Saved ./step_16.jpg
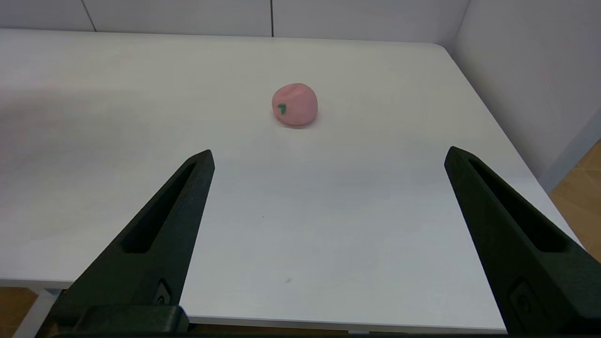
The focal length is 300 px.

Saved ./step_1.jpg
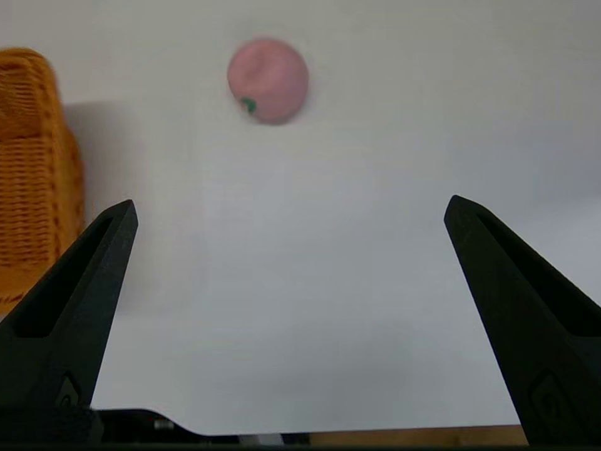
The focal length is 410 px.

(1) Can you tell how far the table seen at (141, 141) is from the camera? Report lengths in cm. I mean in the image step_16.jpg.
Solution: That's 39.8 centimetres.
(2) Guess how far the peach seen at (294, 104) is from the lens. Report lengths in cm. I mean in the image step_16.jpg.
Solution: The depth is 40.8 centimetres.
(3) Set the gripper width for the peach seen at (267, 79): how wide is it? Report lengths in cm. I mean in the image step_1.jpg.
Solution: I'd put it at 7.3 centimetres.
